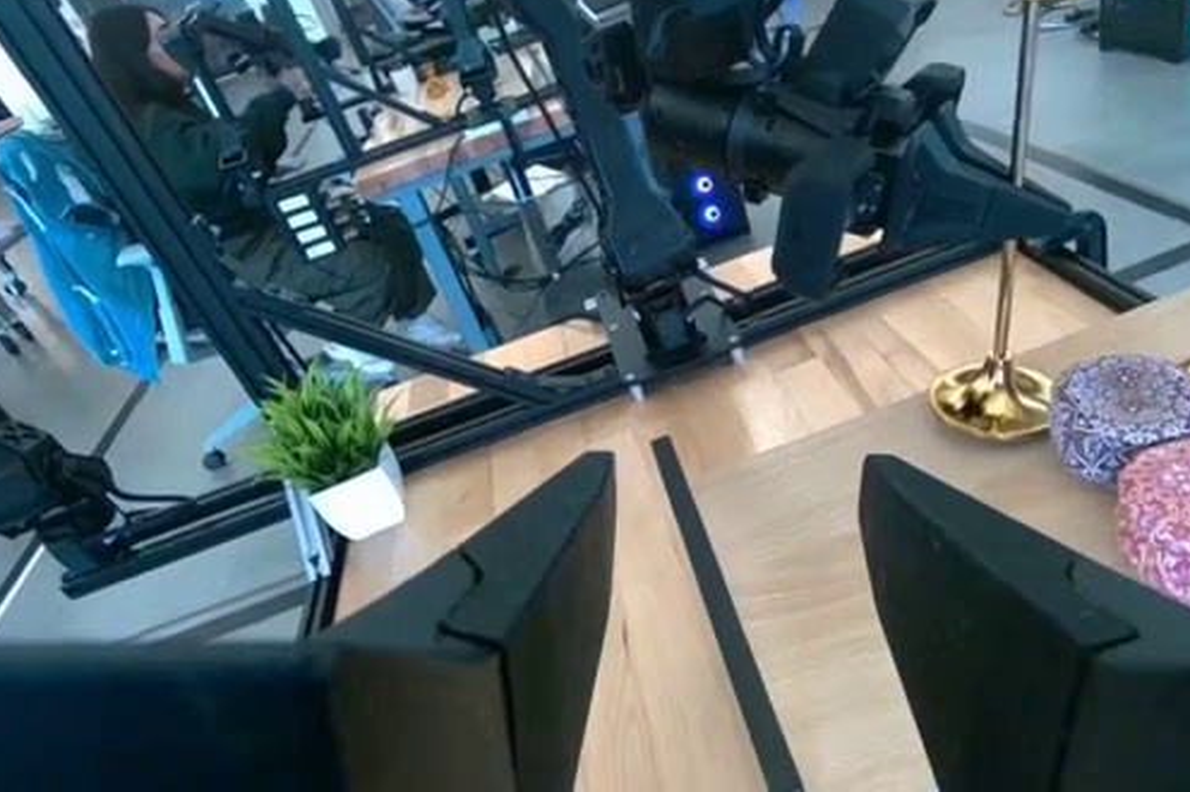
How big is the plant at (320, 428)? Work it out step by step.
Physical span ≈ 10.2 cm
Edges: (292, 485), (347, 376)
Span in the image = √((347 − 292)² + (485 − 376)²) = 122 px
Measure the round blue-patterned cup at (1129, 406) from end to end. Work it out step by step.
Physical span ≈ 6.7 cm
Edges: (1056, 445), (1188, 376)
Span in the image = √((1188 − 1056)² + (445 − 376)²) = 149 px
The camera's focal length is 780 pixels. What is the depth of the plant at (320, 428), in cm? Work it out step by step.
Depth = focal length × physical span ÷ span in the image = 780 × 10.2 ÷ 122 = 65.2 cm
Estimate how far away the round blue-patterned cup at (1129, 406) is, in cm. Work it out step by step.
Depth = focal length × physical span ÷ span in the image = 780 × 6.7 ÷ 149 = 35.1 cm
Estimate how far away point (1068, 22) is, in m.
3.796
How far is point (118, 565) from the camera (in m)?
0.760
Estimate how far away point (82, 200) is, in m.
2.093
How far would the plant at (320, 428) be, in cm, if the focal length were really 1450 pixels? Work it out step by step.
Depth = focal length × physical span ÷ span in the image = 1450 × 10.2 ÷ 122 = 121.2 cm
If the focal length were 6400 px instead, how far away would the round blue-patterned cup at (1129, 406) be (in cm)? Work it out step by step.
Depth = focal length × physical span ÷ span in the image = 6400 × 6.7 ÷ 149 = 287.8 cm
